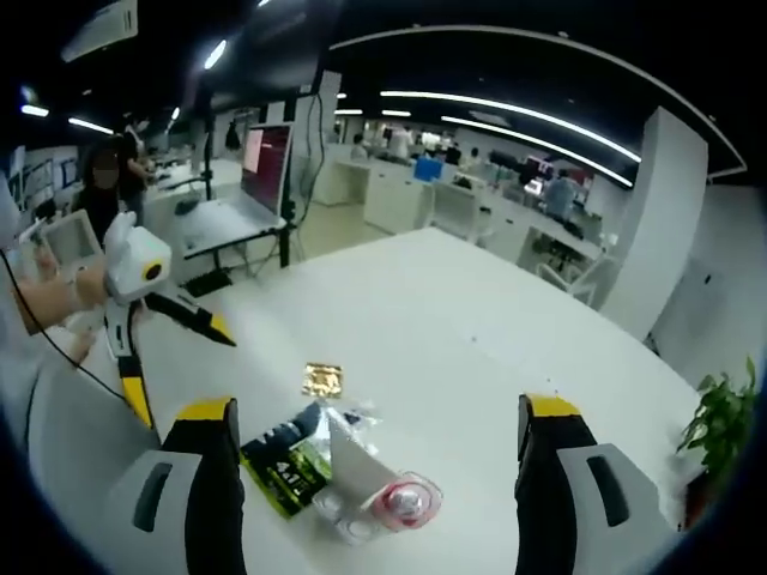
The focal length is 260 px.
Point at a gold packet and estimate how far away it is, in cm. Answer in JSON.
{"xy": [321, 380], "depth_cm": 38.9}
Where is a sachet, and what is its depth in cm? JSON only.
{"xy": [284, 461], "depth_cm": 25.8}
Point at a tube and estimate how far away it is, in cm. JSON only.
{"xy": [349, 461], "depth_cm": 15.0}
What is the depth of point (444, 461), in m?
0.29
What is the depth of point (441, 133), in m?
4.37
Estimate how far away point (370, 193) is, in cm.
293.7
